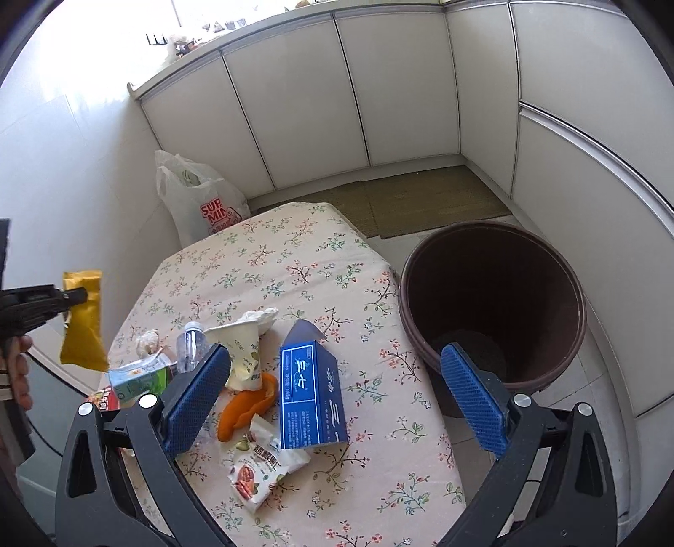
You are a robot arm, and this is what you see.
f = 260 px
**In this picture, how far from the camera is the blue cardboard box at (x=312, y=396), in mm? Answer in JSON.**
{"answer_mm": 219}

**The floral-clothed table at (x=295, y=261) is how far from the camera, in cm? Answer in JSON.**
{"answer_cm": 43.4}

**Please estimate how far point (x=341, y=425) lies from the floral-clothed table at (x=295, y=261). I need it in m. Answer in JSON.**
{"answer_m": 0.278}

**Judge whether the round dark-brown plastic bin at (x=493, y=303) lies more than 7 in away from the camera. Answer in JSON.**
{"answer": true}

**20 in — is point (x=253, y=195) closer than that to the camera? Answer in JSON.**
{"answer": false}

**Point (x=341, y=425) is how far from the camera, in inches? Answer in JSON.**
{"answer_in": 9.0}

